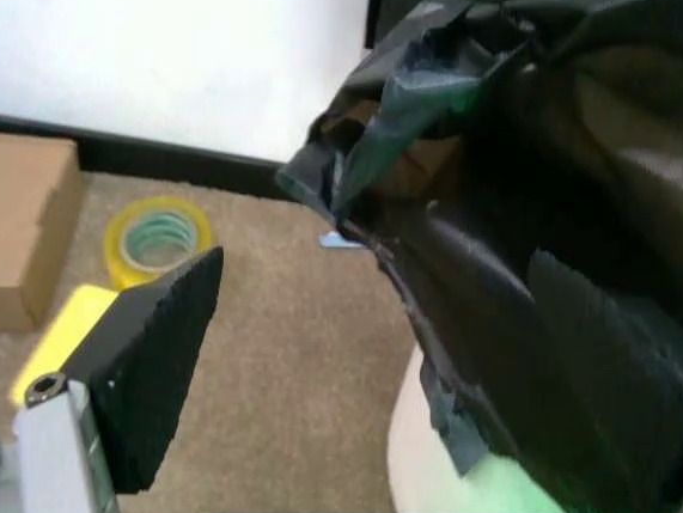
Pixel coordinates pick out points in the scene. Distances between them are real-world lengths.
Next, the distance between point x=670, y=428 and point x=61, y=81. Round it.
about 25 inches

I want to know how far point x=99, y=110 is from point x=212, y=226. Round it.
about 7 inches

Out of point x=99, y=110 and point x=205, y=304, which is closer in?
point x=205, y=304

I'd like the distance from the camera to point x=312, y=93. Round it.
about 21 inches

camera to point x=61, y=81 longer than camera to point x=670, y=428?
yep

depth of point x=58, y=115
Round it.
about 21 inches

Tell me if point x=212, y=226 is beyond 10 inches from the camera.
yep

